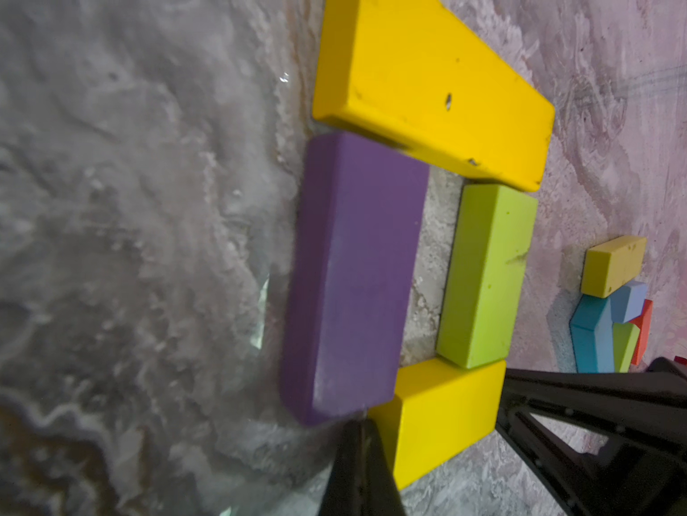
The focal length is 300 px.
**Question:** In terms of distance to the camera, which is greater: the long yellow block @ <612, 259> or the lime green block @ <496, 211>?
**Answer:** long yellow block

**Question:** What is the longest dimension of the lime green block @ <496, 211>, in m? Round it. Just the number.
**Answer:** 0.06

